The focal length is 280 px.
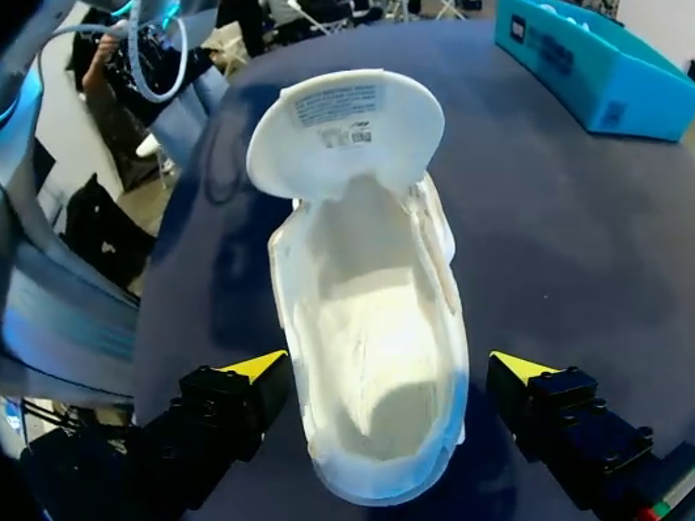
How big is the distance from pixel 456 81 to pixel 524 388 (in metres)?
0.439

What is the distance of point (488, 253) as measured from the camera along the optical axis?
0.699 feet

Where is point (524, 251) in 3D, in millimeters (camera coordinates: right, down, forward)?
(153, -7, 205)

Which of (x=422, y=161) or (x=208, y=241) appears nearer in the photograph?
(x=422, y=161)

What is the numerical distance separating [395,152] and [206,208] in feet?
1.016

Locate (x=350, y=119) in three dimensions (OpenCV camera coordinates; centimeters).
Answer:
(0.0, -5.1, 9.1)

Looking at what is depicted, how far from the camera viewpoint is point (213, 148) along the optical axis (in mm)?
404

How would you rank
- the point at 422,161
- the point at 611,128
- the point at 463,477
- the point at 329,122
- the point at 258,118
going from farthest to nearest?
the point at 258,118, the point at 611,128, the point at 463,477, the point at 422,161, the point at 329,122

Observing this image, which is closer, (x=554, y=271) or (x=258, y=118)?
(x=554, y=271)

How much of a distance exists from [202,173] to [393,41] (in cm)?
49.3

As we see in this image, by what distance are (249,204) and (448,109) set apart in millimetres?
283

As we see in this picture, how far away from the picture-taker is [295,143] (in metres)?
0.096

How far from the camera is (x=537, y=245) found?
0.203 m

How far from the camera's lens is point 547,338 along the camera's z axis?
169 mm

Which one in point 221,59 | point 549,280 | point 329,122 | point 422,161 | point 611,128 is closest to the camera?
point 329,122

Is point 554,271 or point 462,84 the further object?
point 462,84

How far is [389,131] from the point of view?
0.097 metres

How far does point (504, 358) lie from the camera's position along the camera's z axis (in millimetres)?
88

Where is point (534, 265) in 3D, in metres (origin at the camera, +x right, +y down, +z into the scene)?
(0.159, 0.005, 0.197)

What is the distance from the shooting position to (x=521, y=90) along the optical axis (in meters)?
0.305

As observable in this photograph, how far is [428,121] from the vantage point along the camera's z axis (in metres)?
0.090

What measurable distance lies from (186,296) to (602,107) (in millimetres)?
571

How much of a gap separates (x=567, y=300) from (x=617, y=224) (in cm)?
12.2
